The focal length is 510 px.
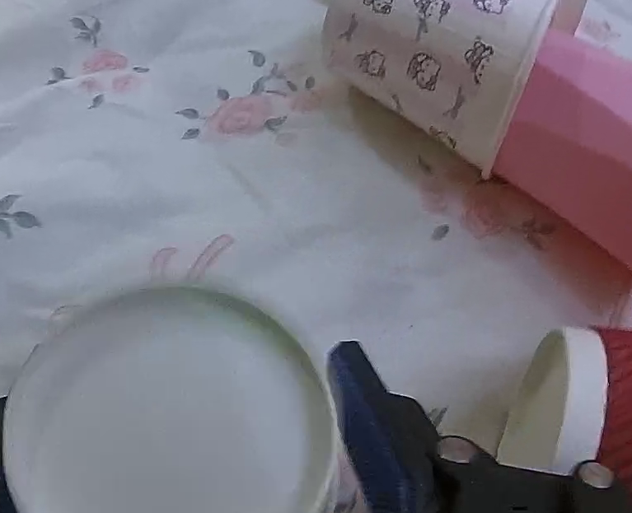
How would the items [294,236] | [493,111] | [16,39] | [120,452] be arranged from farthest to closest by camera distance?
1. [16,39]
2. [294,236]
3. [493,111]
4. [120,452]

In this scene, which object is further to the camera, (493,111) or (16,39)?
(16,39)

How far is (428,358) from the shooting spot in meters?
0.152

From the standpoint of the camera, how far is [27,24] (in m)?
0.196

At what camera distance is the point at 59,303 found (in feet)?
0.493

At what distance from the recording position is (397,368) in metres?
0.151

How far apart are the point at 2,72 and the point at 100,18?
2.17 inches

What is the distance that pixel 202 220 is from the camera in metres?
0.168

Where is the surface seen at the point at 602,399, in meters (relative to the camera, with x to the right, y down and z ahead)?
(0.061, 0.030, 0.091)

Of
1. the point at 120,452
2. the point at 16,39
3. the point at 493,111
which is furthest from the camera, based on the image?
the point at 16,39

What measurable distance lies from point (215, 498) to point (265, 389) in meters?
0.019

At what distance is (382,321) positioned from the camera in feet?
0.514

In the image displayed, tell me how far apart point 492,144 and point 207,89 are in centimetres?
11.6

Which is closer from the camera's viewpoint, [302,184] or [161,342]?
[161,342]

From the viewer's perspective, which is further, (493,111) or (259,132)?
(259,132)

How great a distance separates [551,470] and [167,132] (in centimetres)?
17.1

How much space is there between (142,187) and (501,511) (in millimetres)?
154

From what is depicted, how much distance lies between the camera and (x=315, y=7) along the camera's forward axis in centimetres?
22.0

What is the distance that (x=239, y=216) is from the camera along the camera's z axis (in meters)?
0.170

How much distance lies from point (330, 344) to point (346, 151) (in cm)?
7.2

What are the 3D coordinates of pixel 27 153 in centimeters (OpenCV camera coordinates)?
(-11.3, -4.1, 17.5)

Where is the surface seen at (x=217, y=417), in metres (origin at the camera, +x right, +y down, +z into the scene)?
(-0.015, 0.025, 0.076)

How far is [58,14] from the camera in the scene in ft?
0.662
